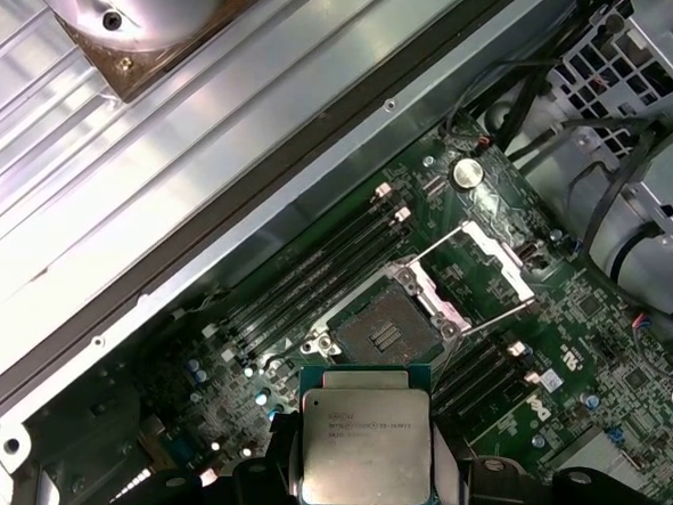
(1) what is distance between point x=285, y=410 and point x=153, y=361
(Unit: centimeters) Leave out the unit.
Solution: 9.8
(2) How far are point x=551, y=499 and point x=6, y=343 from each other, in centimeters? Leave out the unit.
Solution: 37.4
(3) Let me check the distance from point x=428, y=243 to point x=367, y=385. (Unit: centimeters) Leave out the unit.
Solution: 17.3
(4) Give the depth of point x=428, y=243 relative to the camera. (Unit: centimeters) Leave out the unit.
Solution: 31.1
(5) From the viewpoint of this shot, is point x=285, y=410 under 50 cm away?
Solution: Yes.
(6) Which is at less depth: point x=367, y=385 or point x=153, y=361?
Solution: point x=367, y=385
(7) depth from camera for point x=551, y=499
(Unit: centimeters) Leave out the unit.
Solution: 9.6
